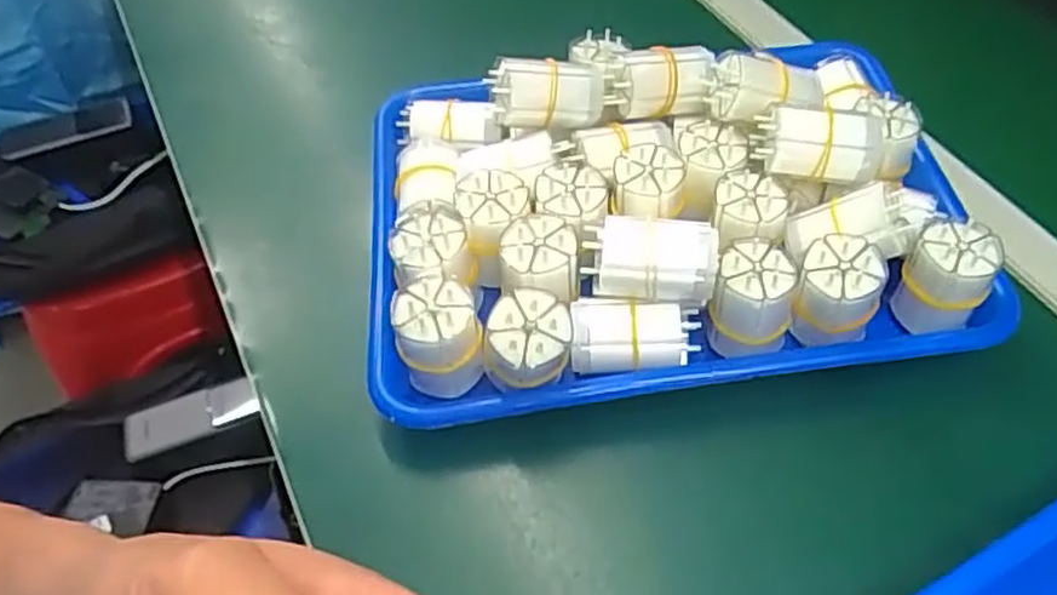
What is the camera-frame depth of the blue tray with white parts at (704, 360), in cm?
45.4
